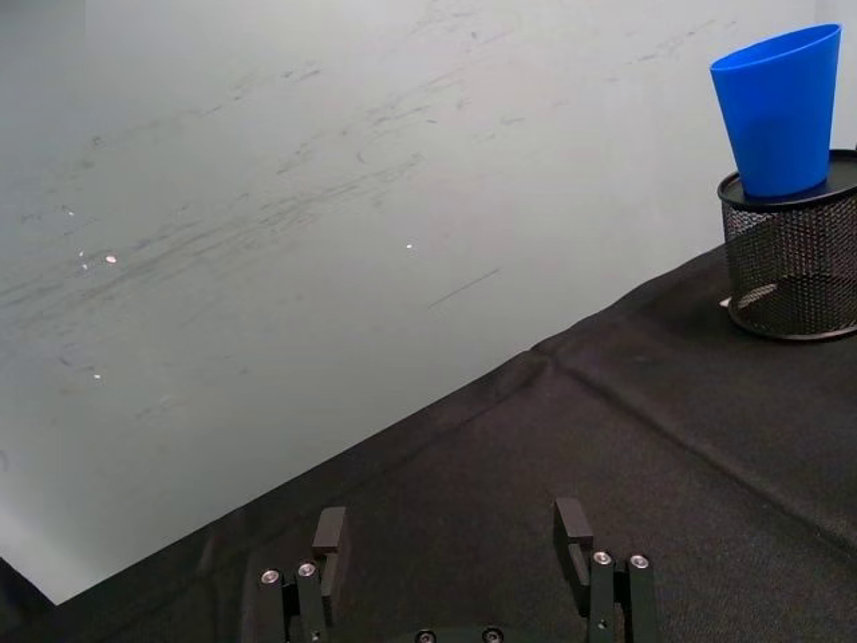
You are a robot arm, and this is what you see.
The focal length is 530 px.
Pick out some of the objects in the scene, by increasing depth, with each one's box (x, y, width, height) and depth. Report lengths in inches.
1. blue plastic cup: [711, 24, 130, 173], 11.3 in
2. black mesh pen holder: [718, 150, 139, 190], 12.5 in

